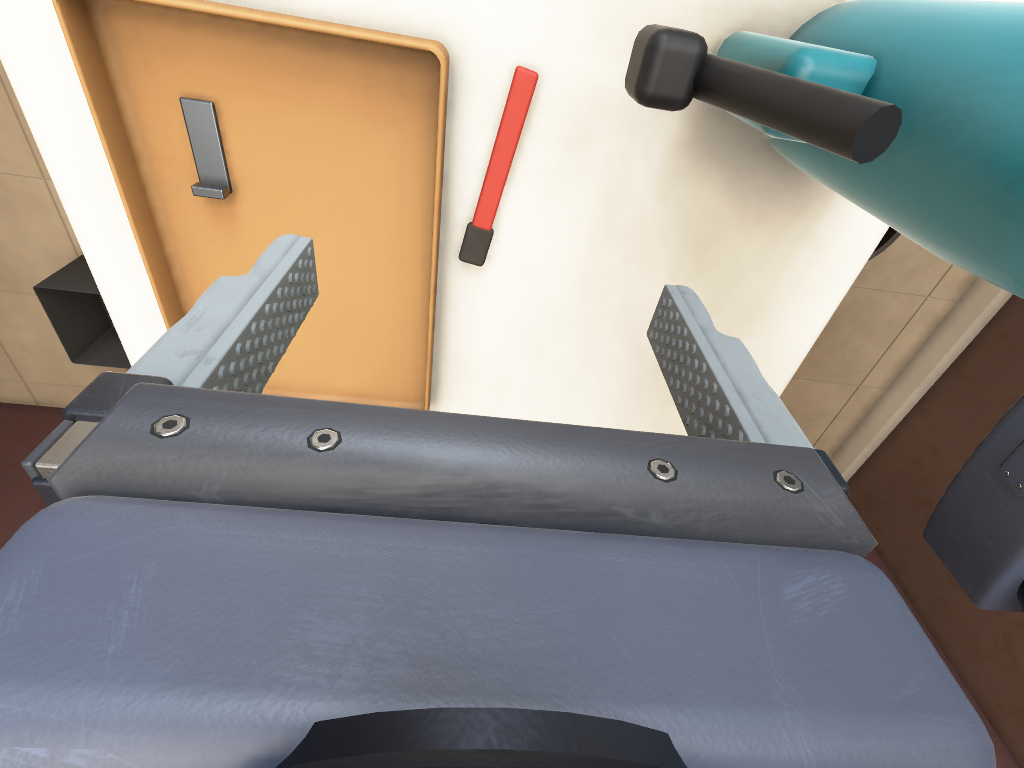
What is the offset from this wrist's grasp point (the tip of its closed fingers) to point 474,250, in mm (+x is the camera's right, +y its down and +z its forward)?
(-18, -57, 165)

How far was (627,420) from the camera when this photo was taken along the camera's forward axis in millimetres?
435

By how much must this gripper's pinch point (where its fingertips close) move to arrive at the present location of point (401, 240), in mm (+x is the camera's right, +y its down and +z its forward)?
(-66, -63, 162)

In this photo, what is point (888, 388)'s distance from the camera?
5.124 feet

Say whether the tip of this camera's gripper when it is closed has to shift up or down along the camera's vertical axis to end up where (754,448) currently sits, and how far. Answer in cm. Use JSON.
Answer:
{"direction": "down", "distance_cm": 4.2}

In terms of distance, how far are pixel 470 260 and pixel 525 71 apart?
0.372 ft

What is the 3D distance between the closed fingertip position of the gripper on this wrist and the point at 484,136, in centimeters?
17.1

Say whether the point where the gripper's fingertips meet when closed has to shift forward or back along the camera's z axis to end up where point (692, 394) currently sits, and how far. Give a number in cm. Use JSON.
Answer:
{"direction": "back", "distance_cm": 2.8}

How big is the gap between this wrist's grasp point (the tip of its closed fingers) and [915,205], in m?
0.154

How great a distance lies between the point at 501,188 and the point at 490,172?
1.1 cm

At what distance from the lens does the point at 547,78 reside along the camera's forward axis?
270 mm

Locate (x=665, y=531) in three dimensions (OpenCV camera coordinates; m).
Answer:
(0.021, 0.020, 0.068)

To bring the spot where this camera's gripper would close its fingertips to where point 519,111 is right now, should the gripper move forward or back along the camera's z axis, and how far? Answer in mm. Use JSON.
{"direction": "forward", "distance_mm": 114}

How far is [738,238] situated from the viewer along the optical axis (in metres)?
0.330

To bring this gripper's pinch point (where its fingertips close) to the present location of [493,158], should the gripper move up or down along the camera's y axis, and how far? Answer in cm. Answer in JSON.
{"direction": "up", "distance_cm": 10.2}

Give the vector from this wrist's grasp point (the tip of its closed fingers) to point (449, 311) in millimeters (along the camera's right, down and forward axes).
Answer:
(-39, -22, 201)

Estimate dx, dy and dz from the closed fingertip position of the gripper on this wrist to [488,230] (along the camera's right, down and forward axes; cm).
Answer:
(-0.9, -6.8, 15.7)

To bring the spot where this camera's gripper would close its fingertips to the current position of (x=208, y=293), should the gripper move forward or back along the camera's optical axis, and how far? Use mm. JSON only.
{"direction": "back", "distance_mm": 44}

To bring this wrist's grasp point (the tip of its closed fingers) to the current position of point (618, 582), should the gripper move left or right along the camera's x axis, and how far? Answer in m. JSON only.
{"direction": "right", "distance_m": 0.019}
